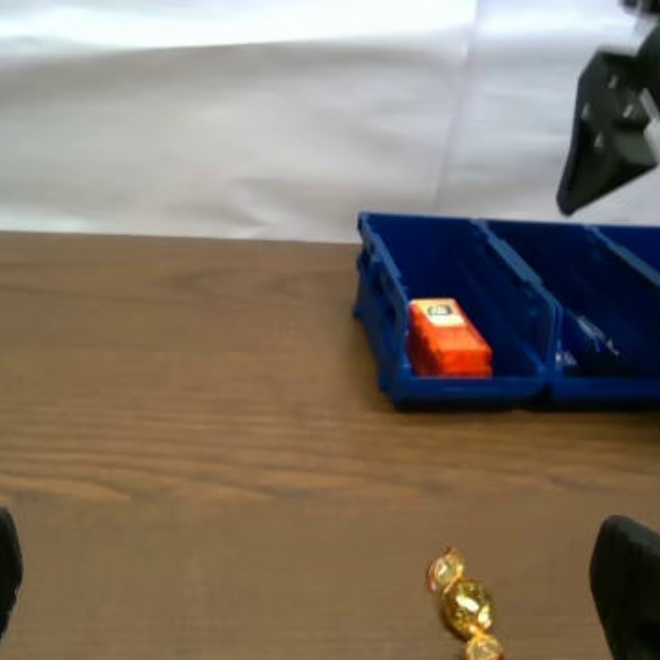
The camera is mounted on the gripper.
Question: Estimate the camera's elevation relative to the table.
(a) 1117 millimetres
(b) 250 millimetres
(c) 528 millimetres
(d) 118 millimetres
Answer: (b) 250 millimetres

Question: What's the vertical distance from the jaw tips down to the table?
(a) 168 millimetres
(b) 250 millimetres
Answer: (a) 168 millimetres

